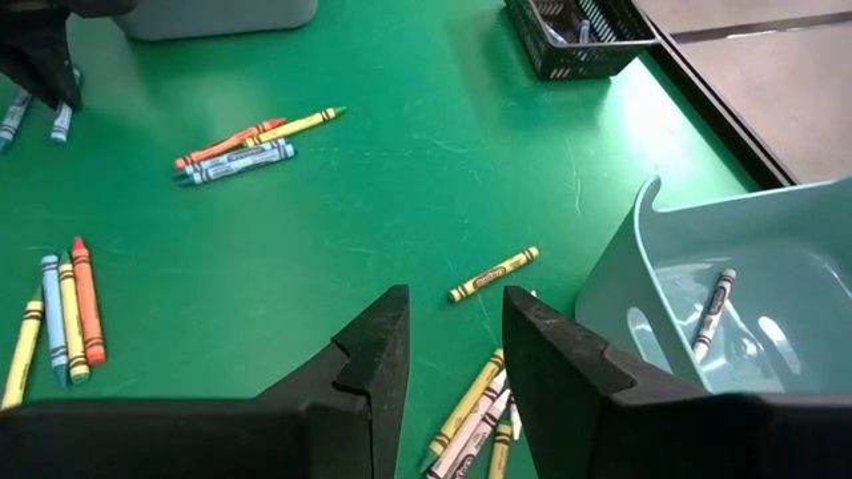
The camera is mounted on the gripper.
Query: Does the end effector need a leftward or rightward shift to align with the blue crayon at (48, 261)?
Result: Left
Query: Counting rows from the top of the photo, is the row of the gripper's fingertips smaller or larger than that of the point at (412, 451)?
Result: Smaller
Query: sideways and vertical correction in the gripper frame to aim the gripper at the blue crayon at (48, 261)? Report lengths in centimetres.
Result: 26 centimetres left and 6 centimetres down
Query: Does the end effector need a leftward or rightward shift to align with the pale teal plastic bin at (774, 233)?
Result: Right
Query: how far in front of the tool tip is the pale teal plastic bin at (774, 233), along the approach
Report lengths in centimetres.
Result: 23 centimetres
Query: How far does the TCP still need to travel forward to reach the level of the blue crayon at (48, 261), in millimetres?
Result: 161 millimetres
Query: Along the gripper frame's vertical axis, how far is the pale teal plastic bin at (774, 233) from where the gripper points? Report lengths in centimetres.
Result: 6 centimetres down
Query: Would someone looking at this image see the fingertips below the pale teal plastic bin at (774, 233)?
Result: Yes
